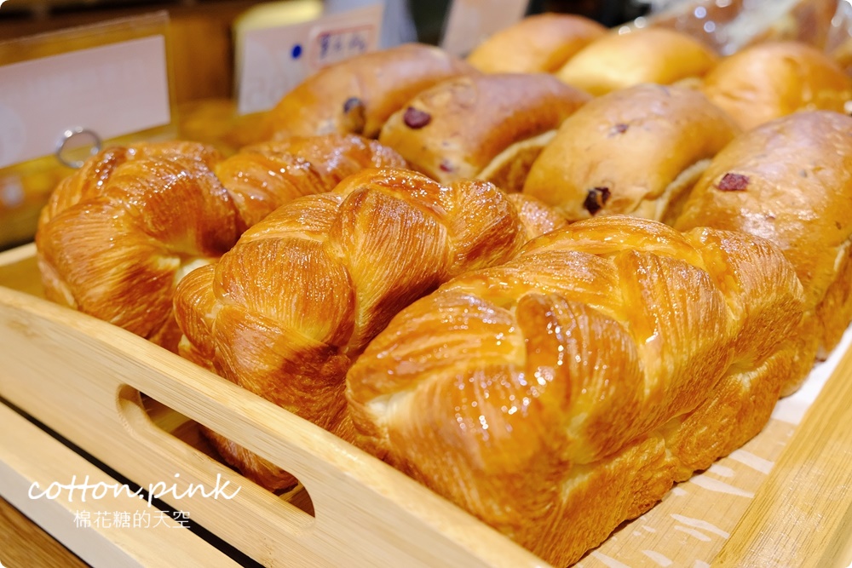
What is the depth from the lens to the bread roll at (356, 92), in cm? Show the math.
Opposite edges: (264, 139), (475, 69)
Physical span parallel to the image plane ≈ 18.2 cm
Span in the image = √((475 - 264)² + (139 - 69)²) = 222 px
Focal length ≈ 760 px
Distance from the camera = focal length · physical span / span in the image = 760 · 18.2 / 222 = 62.3 cm
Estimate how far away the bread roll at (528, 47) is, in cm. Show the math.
Opposite edges: (467, 60), (606, 30)
Physical span parallel to the image plane ≈ 15.0 cm
Span in the image = √((606 - 467)² + (60 - 30)²) = 142 px
Distance from the camera = focal length · physical span / span in the image = 760 · 15.0 / 142 = 80.3 cm
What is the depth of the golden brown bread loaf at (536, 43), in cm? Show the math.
Opposite edges: (467, 60), (606, 30)
Physical span parallel to the image plane ≈ 15.0 cm
Span in the image = √((606 - 467)² + (60 - 30)²) = 142 px
Distance from the camera = focal length · physical span / span in the image = 760 · 15.0 / 142 = 80.3 cm
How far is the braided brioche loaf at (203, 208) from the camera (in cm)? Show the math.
Opposite edges: (47, 291), (404, 161)
Physical span parallel to the image plane ≈ 20.4 cm
Span in the image = √((404 - 47)² + (291 - 161)²) = 380 px
Distance from the camera = focal length · physical span / span in the image = 760 · 20.4 / 380 = 40.8 cm
